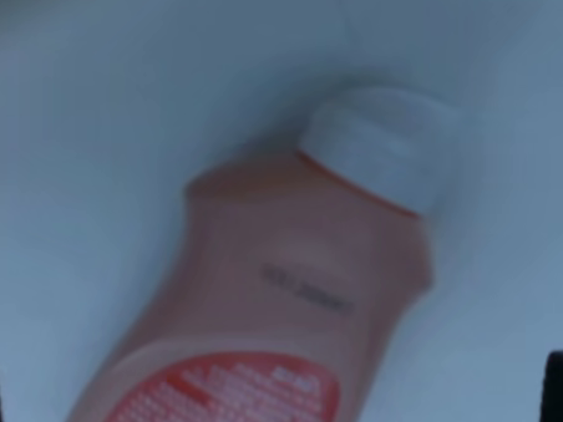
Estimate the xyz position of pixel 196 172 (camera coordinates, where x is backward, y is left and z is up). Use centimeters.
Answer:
(-18.8, 2.2, 1.0)

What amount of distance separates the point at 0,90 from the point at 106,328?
66mm

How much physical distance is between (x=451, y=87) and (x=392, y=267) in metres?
0.045

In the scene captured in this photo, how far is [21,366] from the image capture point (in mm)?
196

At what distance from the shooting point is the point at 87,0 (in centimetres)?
18.2

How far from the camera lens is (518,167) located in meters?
0.183

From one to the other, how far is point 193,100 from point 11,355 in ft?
0.271

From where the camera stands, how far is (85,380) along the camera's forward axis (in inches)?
7.66

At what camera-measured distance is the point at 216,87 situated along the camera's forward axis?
0.185 meters

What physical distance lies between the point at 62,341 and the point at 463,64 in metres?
0.122

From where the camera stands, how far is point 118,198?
190 millimetres

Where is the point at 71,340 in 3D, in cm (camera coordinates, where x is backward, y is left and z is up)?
(-19.4, 5.5, -3.4)

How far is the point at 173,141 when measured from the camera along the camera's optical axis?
188 millimetres

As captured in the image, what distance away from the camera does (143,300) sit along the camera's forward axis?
192mm

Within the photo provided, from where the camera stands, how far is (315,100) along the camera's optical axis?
0.606ft

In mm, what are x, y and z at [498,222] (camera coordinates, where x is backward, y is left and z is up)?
(-184, -52, -3)

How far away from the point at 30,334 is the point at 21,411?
0.021 metres
